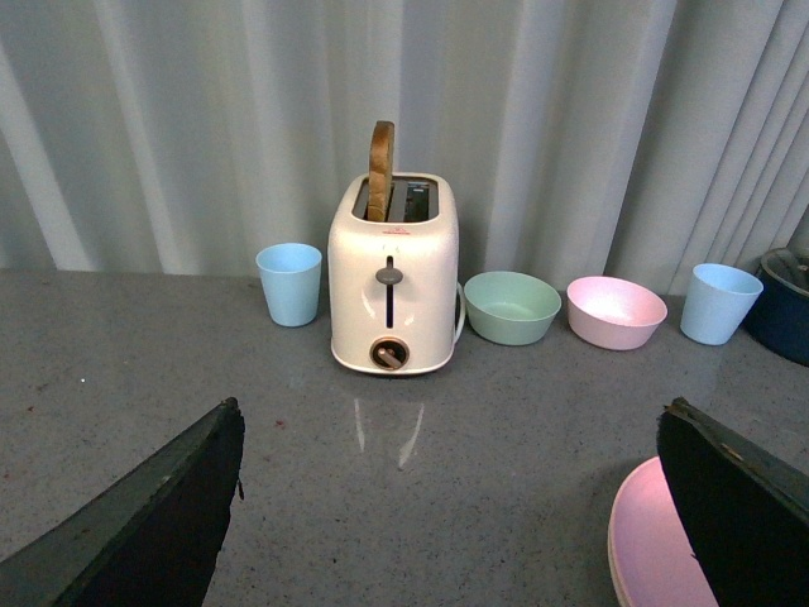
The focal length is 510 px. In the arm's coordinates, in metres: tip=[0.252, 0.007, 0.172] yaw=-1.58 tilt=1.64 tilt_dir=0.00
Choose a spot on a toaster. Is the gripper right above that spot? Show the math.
Toaster: pixel (395, 290)
Going straight down, the gripper lands: below the picture
Offset right in the picture ≈ -0.014 m
Offset up in the picture ≈ 0.348 m
Picture right, in the arm's axes = (cos(yaw), sin(yaw)) = (cos(-1.58), sin(-1.58)) = (-0.009, -1.000)
Picture up, in the arm's axes = (-sin(yaw), cos(yaw)) = (1.000, -0.009)
Move = offset right × picture right + offset up × picture up = -0.014 × (-0.009, -1.000) + 0.348 × (1.000, -0.009) = (0.348, 0.011) m
Target = tip + move = (0.252, 0.007) + (0.348, 0.011) = (0.600, 0.018) m
Length of the move = √(0.348² + 0.011²) = 0.348 m
Lined up (within 0.02 m)? 0.348 ≥ 0.02, so no
